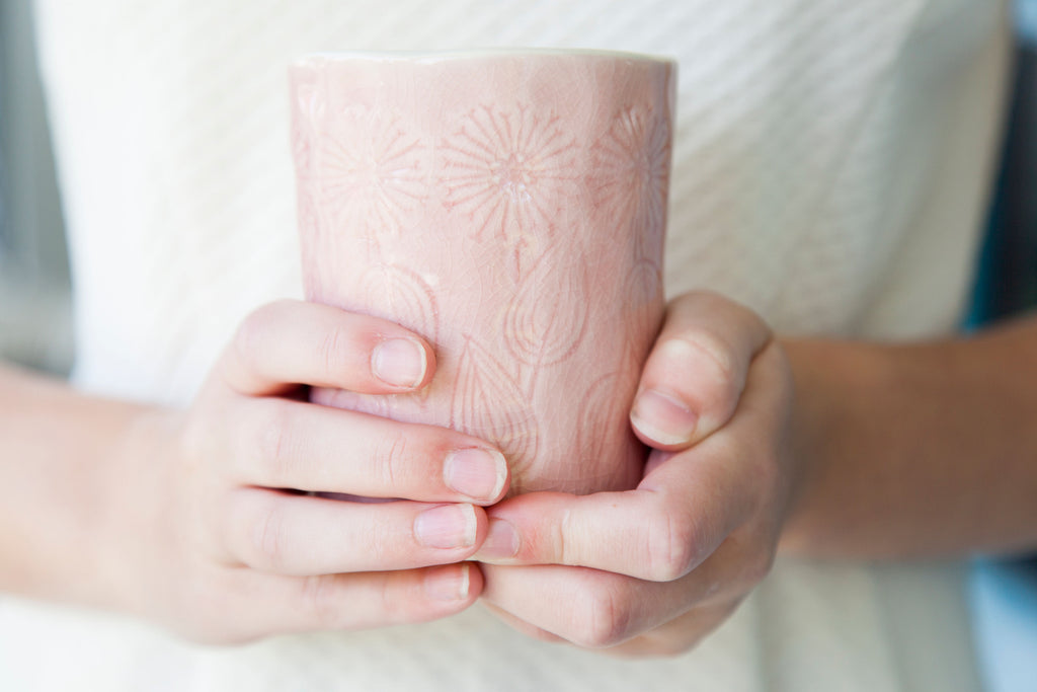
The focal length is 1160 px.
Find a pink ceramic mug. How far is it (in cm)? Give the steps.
Position in the image: (495, 236)
Edge pixels: (405, 56), (620, 485)
Size in pixels = sqrt((620 - 405)^2 + (485 - 56)^2) = 480 px
Real size: about 9.8 cm
Depth = focal length * real size / size in pixels = 1160 * 9.8 / 480 = 23.7 cm
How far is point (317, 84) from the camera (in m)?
0.238
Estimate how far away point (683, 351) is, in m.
0.255
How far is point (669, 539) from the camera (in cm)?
23.6
